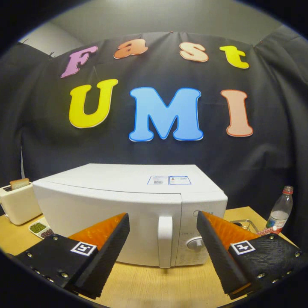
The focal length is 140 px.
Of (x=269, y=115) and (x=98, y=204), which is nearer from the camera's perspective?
(x=98, y=204)

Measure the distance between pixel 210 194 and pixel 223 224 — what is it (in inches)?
3.02

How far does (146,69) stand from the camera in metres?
0.63

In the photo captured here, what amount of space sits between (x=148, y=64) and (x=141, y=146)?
537mm

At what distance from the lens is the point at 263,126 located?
1.754 feet

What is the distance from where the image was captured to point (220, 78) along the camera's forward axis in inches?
23.24

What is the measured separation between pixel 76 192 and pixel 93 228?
0.354 feet

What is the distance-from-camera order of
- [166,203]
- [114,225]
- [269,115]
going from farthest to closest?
1. [269,115]
2. [166,203]
3. [114,225]

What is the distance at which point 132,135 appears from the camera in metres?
0.64

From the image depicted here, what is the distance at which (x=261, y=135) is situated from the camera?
540 millimetres

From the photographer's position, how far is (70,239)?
0.07 meters

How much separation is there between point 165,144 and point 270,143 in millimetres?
532

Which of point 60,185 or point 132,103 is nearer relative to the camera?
point 60,185

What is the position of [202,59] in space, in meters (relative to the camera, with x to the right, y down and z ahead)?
(0.266, -0.645, 0.601)

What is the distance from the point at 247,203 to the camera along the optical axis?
0.55 metres

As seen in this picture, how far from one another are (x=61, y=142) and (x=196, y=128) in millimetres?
713

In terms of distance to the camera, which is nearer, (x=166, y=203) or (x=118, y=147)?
(x=166, y=203)

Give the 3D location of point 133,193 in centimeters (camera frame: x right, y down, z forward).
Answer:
(-2.9, 6.5, 19.3)

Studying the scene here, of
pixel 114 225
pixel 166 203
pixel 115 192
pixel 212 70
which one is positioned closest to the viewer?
pixel 114 225

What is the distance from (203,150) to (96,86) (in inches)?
27.22

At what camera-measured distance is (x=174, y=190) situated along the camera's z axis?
0.20 metres

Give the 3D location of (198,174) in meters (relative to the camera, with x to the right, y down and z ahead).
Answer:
(0.101, 0.052, 0.307)

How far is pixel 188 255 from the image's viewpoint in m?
0.18
